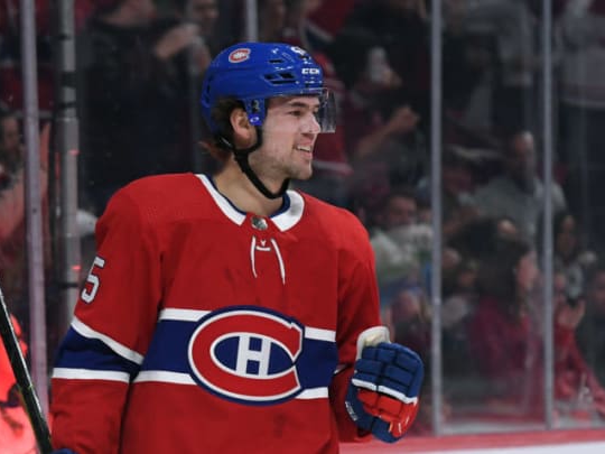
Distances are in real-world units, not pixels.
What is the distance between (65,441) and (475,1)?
31.9ft

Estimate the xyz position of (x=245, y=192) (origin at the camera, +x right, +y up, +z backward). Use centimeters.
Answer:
(-11, 7, -582)

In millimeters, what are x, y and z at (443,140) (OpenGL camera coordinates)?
(717, 440, -14725)

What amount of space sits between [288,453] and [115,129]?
22.6 ft

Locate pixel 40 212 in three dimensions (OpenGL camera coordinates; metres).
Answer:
(-1.09, 0.06, -12.04)

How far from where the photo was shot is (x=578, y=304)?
15813 mm

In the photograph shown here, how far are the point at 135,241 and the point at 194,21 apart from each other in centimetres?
742

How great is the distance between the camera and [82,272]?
12.2m

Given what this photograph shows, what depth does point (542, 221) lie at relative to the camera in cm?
1543

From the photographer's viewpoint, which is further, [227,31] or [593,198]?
[593,198]

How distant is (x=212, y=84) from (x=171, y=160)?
6.93m

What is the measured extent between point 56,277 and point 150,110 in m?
1.03

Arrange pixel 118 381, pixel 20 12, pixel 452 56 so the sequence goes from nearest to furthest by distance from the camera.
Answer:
pixel 118 381 < pixel 20 12 < pixel 452 56

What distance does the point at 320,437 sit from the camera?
232 inches

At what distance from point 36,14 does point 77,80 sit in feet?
1.41

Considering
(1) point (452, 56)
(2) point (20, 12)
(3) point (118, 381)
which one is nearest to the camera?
(3) point (118, 381)

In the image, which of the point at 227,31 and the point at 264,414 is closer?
the point at 264,414

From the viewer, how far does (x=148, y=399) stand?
5635 mm

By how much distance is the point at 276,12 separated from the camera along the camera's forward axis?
1348 cm

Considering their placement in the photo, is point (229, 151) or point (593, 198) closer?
point (229, 151)

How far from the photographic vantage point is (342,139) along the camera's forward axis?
14.0 metres

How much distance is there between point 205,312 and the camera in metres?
5.61

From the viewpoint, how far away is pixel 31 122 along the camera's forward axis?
470 inches
